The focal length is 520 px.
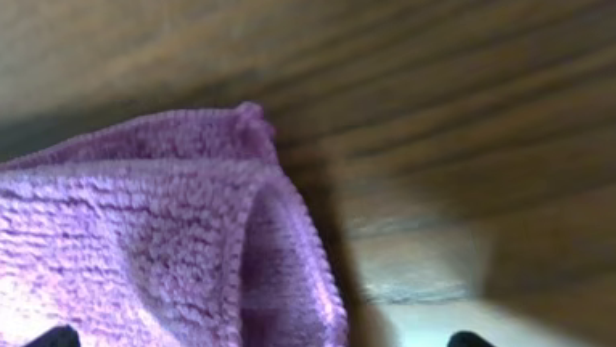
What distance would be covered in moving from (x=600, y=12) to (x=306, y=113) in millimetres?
60

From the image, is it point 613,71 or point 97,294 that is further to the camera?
point 97,294

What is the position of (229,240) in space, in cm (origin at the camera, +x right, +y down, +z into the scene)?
(-1.6, 1.4, 10.5)

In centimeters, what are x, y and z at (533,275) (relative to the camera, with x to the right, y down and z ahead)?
(4.5, 2.0, 10.8)

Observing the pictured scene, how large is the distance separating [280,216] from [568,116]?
2.34 inches

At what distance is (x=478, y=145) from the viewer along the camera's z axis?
109 mm

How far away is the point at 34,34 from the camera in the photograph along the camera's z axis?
0.490 feet

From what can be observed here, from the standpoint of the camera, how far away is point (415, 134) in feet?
0.37

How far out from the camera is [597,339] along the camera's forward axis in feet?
0.35

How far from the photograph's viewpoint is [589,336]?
106 mm

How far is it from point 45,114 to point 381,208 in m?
0.10

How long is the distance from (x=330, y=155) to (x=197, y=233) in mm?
35

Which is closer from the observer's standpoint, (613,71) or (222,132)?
(613,71)

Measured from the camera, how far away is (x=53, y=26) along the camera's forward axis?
14.6cm

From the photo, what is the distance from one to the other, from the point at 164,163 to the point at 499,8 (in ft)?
0.25

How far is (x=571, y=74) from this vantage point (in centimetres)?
10.2

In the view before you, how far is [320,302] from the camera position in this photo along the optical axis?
0.12m

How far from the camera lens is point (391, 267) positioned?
0.12 m

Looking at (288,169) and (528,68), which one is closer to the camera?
(528,68)

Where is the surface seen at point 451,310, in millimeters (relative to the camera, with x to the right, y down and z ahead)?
(30, 30, 115)

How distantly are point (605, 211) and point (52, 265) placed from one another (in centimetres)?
12.3
